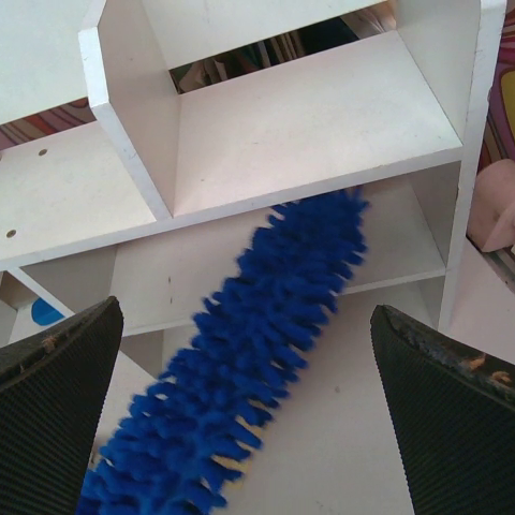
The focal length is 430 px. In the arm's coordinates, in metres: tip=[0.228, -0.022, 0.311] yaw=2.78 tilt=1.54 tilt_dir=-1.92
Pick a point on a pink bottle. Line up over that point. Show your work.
Pink bottle: at (508, 215)
Where the gripper would land: (345, 481)
Error right in the picture ≈ 0.199 m
Error up in the picture ≈ 0.227 m
Picture right, in the arm's axes = (cos(yaw), sin(yaw)) = (cos(2.78), sin(2.78)) = (-0.935, 0.354)
Picture up, in the arm's axes = (-sin(yaw), cos(yaw)) = (-0.354, -0.935)
Move = error right · picture right + error up · picture up = 0.199 · (-0.935, 0.354) + 0.227 · (-0.354, -0.935) = (-0.266, -0.142) m
Target = tip + move = (0.228, -0.022) + (-0.266, -0.142) = (-0.038, -0.164) m
Length of the move = √((-0.266)² + (-0.142)²) = 0.302 m
Lined up before the move (within 0.02 m)? 0.302 ≥ 0.02, so no
